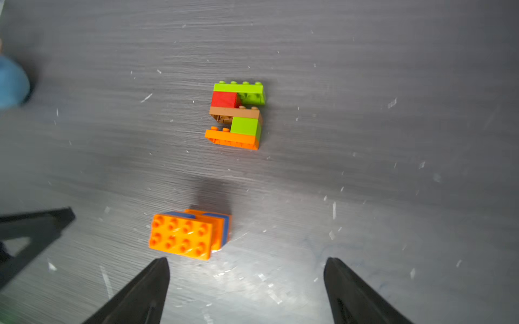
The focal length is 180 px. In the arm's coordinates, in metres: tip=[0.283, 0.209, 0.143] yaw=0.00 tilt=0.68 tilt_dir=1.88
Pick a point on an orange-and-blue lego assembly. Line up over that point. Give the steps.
Orange-and-blue lego assembly: at (192, 233)
Spot straight below the gripper: (278, 227)
Gap right in the image: about -0.073 m
Gap up in the image: about 0.001 m
Image right, in the arm's axes = (cos(yaw), sin(yaw)) = (cos(0.00), sin(0.00)) = (1.000, 0.000)
Image up, in the arm's axes = (-sin(yaw), cos(yaw)) = (0.000, 1.000)
Move = gap right * image right + gap up * image up = -0.073 * (1.000, 0.000) + 0.001 * (0.000, 1.000) = (-0.073, 0.001) m
Goal = tip + move = (0.283, 0.209) + (-0.073, 0.001) = (0.210, 0.210) m
Length of the move = sqrt((-0.073)^2 + 0.001^2) = 0.073 m
Lined up to begin with (within 0.02 m)? 0.073 >= 0.02, so no
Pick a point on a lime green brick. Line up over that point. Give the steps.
Lime green brick: at (251, 93)
Spot straight below the gripper: (278, 227)
Gap right in the image: about -0.026 m
Gap up in the image: about 0.148 m
Image right, in the arm's axes = (cos(yaw), sin(yaw)) = (cos(0.00), sin(0.00)) = (1.000, 0.000)
Image up, in the arm's axes = (-sin(yaw), cos(yaw)) = (0.000, 1.000)
Move = gap right * image right + gap up * image up = -0.026 * (1.000, 0.000) + 0.148 * (0.000, 1.000) = (-0.026, 0.148) m
Goal = tip + move = (0.283, 0.209) + (-0.026, 0.148) = (0.257, 0.357) m
Length of the move = sqrt((-0.026)^2 + 0.148^2) = 0.150 m
Lined up to begin with (within 0.02 m)? 0.150 >= 0.02, so no
